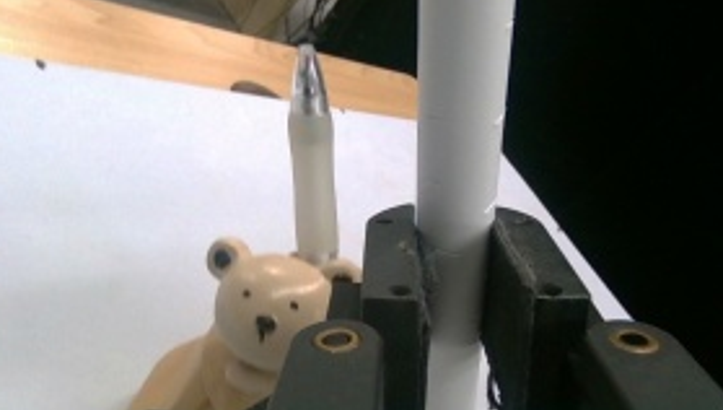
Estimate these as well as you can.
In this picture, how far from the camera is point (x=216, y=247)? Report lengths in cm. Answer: 13.2
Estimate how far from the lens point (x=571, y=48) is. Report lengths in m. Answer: 1.142
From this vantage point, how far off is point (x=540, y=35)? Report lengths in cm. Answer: 118.8
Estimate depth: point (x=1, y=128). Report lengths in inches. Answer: 9.5
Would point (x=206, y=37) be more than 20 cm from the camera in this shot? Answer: yes
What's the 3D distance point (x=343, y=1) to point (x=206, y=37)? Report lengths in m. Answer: 1.199
